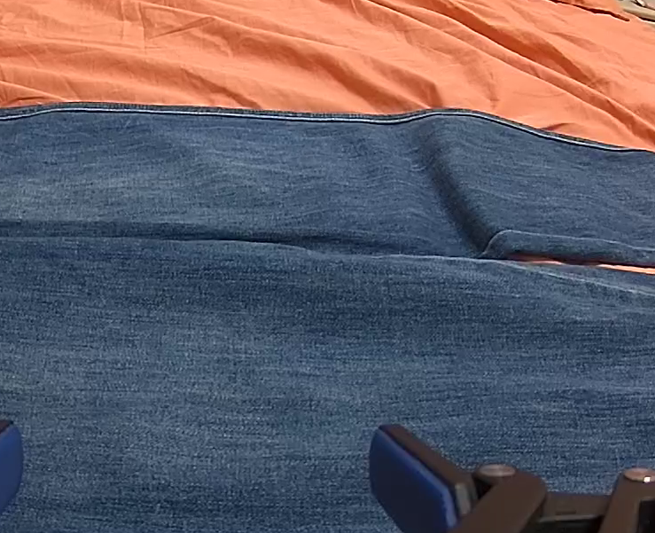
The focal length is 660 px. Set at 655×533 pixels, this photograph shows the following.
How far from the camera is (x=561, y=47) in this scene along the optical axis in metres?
0.731

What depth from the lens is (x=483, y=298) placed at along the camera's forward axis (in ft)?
1.162

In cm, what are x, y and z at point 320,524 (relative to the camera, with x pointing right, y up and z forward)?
(0.0, -10.5, 25.7)

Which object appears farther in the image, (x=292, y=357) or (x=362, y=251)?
(x=362, y=251)

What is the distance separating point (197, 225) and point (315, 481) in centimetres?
19.3

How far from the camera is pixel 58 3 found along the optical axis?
29.99 inches

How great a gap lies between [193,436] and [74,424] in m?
0.055

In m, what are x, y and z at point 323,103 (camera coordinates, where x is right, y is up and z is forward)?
(-0.001, 0.146, 0.586)

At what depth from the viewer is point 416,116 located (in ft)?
1.884

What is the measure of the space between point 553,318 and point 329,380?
13.2 cm

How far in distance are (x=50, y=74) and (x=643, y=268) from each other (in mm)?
534

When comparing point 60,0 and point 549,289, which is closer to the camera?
point 549,289

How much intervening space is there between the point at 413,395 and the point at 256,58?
44.3cm

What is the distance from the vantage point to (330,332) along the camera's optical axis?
0.345m

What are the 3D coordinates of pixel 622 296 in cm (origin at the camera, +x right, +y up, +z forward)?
(18.4, -1.8, 38.3)

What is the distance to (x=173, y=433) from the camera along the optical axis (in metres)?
0.284

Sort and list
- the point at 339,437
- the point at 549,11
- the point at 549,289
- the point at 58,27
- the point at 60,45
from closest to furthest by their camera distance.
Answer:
the point at 339,437, the point at 549,289, the point at 60,45, the point at 58,27, the point at 549,11

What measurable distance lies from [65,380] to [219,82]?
366mm

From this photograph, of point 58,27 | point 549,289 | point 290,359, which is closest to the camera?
point 290,359

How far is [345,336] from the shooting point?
34.4 centimetres

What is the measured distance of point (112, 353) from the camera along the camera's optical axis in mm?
316

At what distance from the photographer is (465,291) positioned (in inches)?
13.95

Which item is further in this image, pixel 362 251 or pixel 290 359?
pixel 362 251
